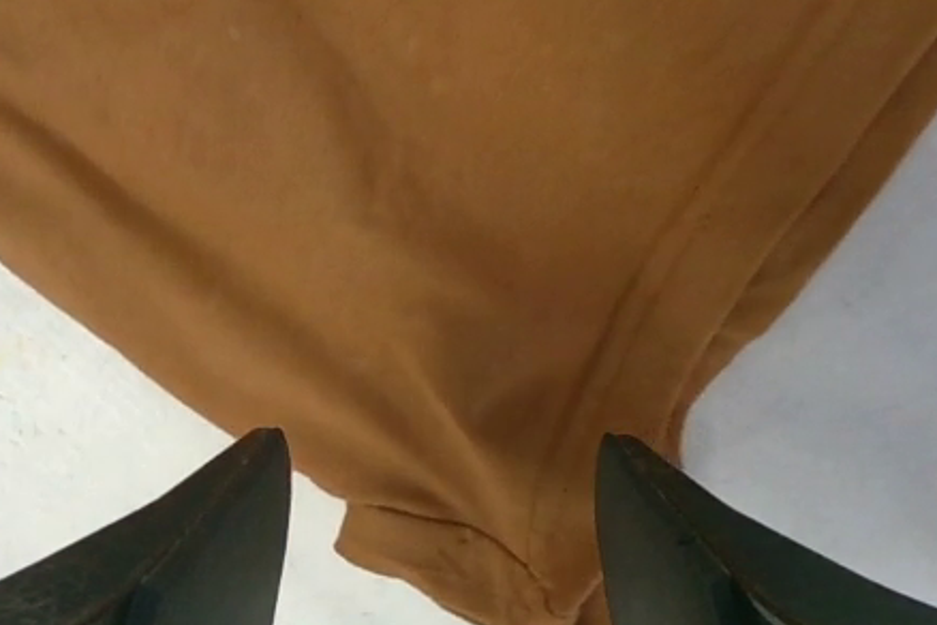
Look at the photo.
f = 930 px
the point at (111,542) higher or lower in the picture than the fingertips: lower
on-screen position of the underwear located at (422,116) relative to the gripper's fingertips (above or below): above
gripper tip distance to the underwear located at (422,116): 5.9cm
